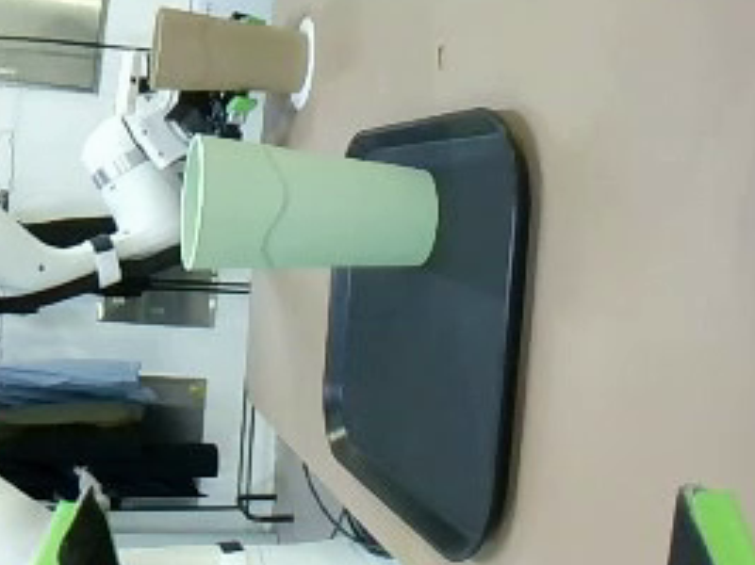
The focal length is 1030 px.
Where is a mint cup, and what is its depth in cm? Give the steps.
Location: (264, 204)
Edge pixels: (309, 153), (309, 266)
Apparent size = 266 - 153 = 113 px
Real size ~ 7.1 cm
Depth = focal length * real size / apparent size = 1030 * 7.1 / 113 = 64.7 cm
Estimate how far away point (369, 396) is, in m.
0.77
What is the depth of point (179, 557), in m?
1.03
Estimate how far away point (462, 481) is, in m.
0.59
